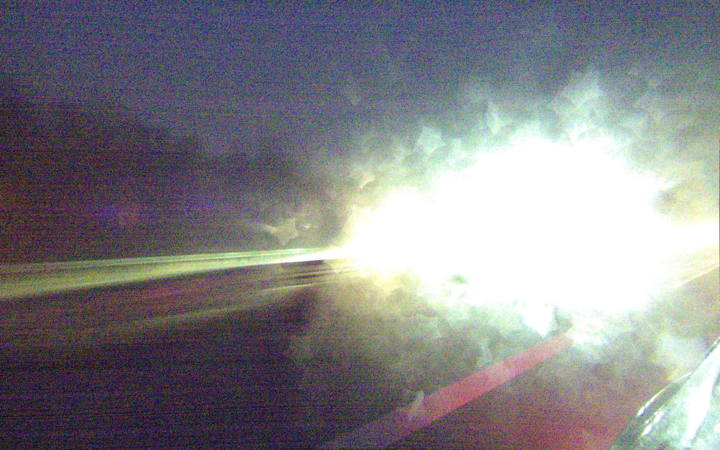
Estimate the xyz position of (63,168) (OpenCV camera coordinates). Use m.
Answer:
(-16.41, -2.80, 20.97)

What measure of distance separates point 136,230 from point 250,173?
1069 cm

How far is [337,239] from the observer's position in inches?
1555

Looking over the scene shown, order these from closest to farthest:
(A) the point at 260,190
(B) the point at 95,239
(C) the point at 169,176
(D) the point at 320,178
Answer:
(B) the point at 95,239, (C) the point at 169,176, (A) the point at 260,190, (D) the point at 320,178

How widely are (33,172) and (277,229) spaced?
61.9 ft

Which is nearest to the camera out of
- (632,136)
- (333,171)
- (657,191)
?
(632,136)

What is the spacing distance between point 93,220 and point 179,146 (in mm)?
10787

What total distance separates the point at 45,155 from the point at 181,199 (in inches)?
331

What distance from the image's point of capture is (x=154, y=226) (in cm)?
2514

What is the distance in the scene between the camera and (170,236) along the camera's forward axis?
90.1 ft

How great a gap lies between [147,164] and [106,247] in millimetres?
5572

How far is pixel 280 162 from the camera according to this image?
36.0 meters

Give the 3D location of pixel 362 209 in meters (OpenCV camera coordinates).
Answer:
(0.95, -1.47, 48.59)

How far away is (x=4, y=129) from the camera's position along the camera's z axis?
941 inches

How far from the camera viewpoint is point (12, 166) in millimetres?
20039

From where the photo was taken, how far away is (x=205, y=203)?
27656mm

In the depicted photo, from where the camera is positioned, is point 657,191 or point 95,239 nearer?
point 95,239

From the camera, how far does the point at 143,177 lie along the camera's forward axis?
81.4 feet

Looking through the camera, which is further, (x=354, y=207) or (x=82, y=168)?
(x=354, y=207)

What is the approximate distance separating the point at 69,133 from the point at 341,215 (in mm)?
25663

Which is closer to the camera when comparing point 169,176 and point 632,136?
point 632,136

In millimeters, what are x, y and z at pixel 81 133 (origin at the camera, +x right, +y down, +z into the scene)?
(-15939, -4884, 21683)

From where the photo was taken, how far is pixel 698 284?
8.86 metres
